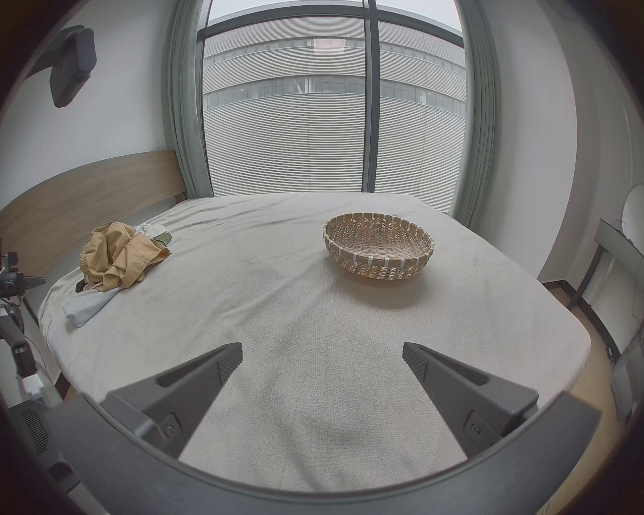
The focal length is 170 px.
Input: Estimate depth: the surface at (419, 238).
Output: About 43.5 cm.
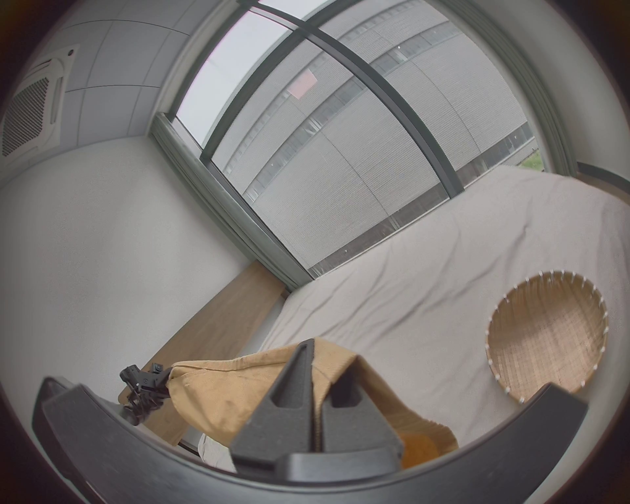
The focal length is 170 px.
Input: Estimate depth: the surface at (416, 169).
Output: About 100.5 cm.
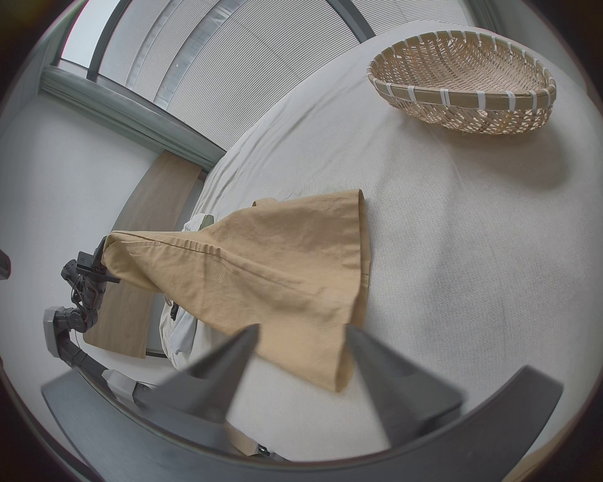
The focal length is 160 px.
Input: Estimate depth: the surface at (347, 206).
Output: About 16.5 cm.
